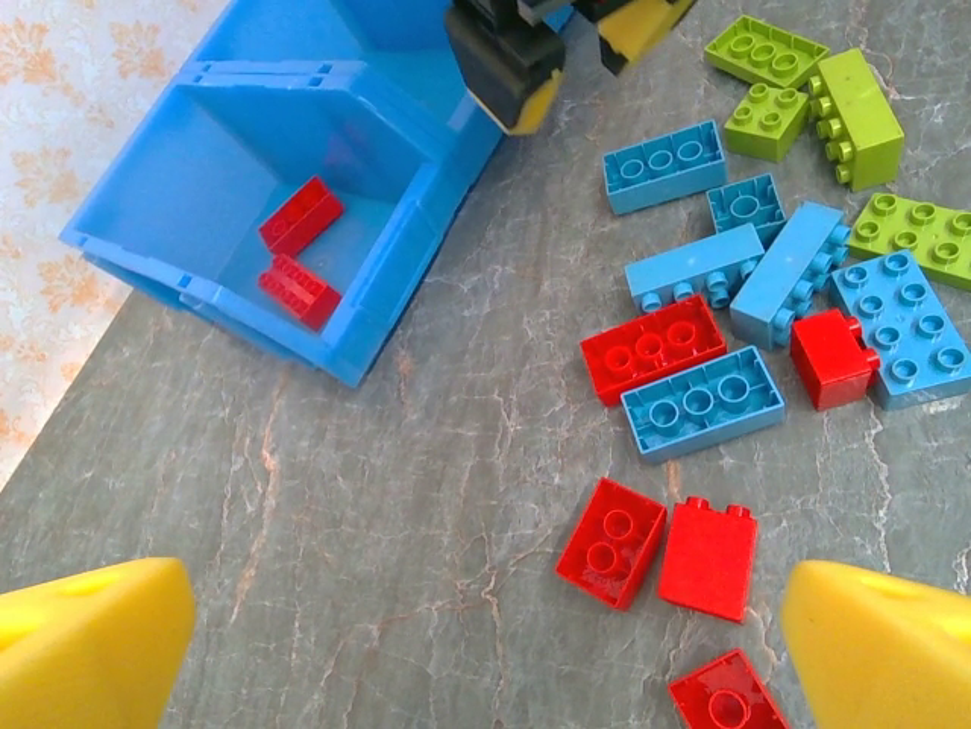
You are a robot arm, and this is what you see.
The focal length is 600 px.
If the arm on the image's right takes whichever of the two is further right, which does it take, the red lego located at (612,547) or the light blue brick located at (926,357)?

The light blue brick

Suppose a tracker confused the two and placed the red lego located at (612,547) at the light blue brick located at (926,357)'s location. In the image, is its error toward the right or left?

Right

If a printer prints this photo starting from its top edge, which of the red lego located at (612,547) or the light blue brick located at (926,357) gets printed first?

The light blue brick

